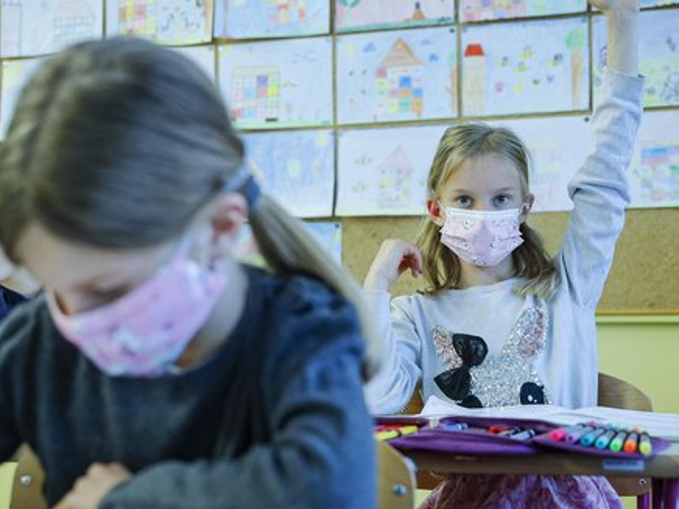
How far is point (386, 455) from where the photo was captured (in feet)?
4.21

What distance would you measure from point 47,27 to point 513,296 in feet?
7.13

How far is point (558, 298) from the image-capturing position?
2.45 meters

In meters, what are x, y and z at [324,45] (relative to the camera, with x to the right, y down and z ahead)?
(-0.05, -0.66, 3.64)

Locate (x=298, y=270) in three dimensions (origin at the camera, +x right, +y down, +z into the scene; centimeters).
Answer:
(-4, 1, 110)

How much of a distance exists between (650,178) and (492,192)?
3.48ft

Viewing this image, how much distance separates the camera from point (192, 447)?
1015 millimetres

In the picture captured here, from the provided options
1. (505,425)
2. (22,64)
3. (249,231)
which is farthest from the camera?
(22,64)

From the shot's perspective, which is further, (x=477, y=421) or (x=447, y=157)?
(x=447, y=157)

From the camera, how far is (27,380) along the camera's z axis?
108 centimetres

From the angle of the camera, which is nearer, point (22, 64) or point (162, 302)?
point (162, 302)

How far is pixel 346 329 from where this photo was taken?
3.22 ft

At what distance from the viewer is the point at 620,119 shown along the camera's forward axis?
7.72ft

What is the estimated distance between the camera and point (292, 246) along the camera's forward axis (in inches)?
43.1

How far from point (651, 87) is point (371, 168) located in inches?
33.8

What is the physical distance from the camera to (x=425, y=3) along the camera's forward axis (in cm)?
355

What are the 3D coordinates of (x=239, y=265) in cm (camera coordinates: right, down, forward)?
(-9, 1, 108)

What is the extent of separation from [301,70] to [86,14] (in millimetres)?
808

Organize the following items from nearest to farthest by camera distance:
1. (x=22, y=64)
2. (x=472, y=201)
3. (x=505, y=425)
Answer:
(x=505, y=425) → (x=472, y=201) → (x=22, y=64)

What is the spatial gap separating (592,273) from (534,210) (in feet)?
3.27

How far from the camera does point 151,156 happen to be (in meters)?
0.89

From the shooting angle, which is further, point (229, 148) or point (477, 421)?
point (477, 421)

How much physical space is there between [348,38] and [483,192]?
1.34m
